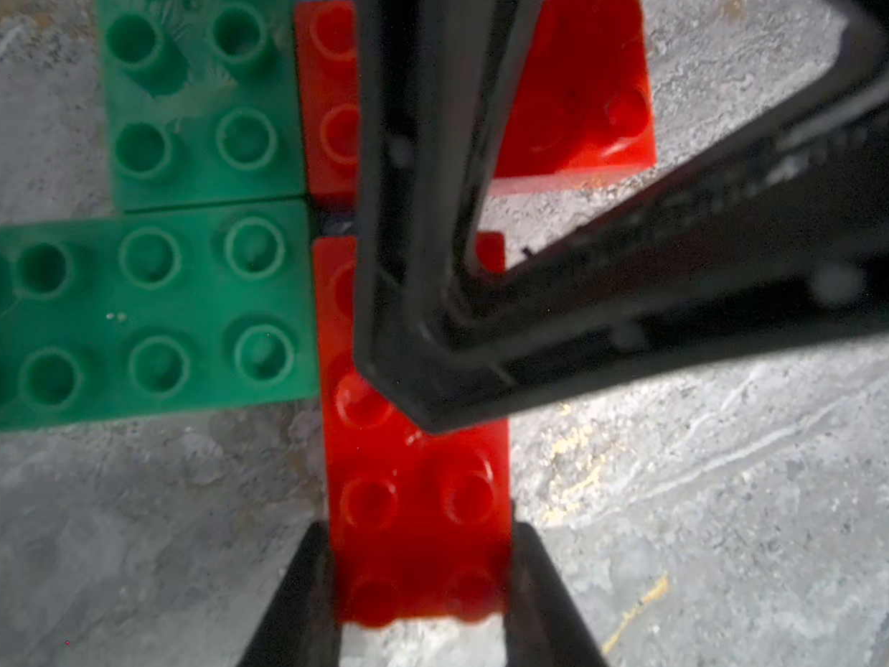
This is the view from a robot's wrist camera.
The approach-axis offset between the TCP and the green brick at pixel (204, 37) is 1.2 in.
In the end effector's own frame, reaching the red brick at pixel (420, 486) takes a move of 0.0 in left, 0.9 in up and 0.2 in back.
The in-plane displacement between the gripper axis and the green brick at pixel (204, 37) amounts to 1.5 in left and 3.4 in up.
